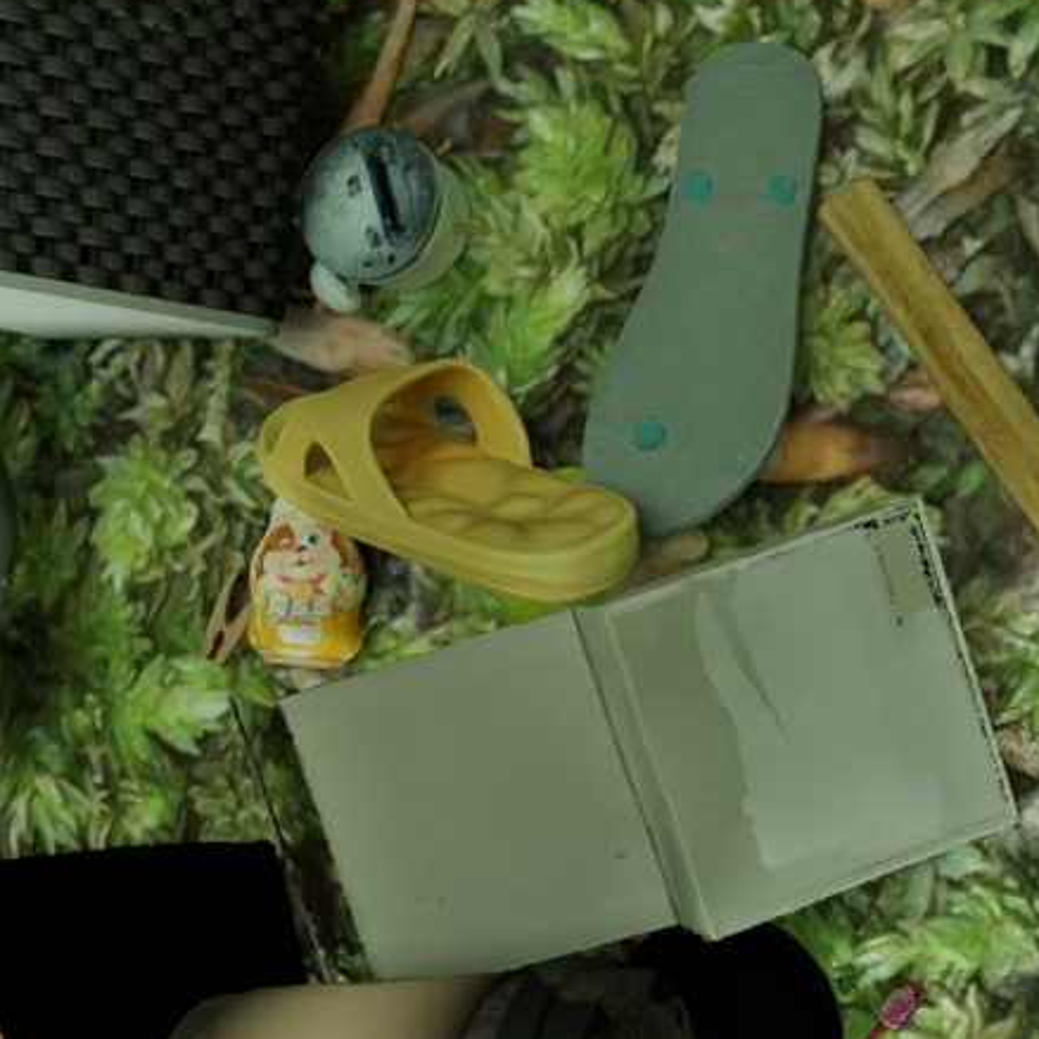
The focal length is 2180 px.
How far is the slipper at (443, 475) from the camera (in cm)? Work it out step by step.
Edges: (270, 415), (637, 562)
Physical size across the line of sight: about 19.9 cm
Apparent size = sqrt((637 - 270)^2 + (562 - 415)^2) = 395 px
Distance from the camera = focal length * physical size / apparent size = 2180 * 19.9 / 395 = 109.8 cm
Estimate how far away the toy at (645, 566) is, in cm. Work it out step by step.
Edges: (550, 474), (707, 556)
Physical size across the line of sight: about 9.2 cm
Apparent size = sqrt((707 - 550)^2 + (556 - 474)^2) = 177 px
Distance from the camera = focal length * physical size / apparent size = 2180 * 9.2 / 177 = 113.3 cm
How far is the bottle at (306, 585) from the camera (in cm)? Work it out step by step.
Edges: (290, 504), (291, 669)
Physical size across the line of sight: about 9.0 cm
Apparent size = sqrt((291 - 290)^2 + (669 - 504)^2) = 165 px
Distance from the camera = focal length * physical size / apparent size = 2180 * 9.0 / 165 = 118.9 cm
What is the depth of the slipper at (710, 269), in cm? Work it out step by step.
Edges: (798, 52), (647, 540)
Physical size across the line of sight: about 26.1 cm
Apparent size = sqrt((798 - 647)^2 + (540 - 52)^2) = 511 px
Distance from the camera = focal length * physical size / apparent size = 2180 * 26.1 / 511 = 111.3 cm
